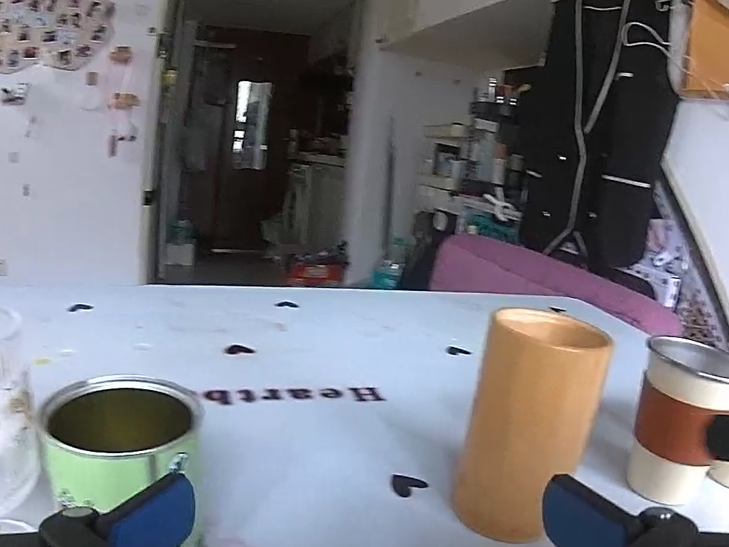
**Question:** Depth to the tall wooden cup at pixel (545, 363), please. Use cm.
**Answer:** 25.7 cm

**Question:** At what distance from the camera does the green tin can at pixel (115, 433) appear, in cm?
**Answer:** 24.2 cm

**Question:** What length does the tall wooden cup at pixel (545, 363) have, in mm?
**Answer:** 129 mm

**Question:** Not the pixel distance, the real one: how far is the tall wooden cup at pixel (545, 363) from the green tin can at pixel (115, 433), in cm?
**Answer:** 20.7 cm

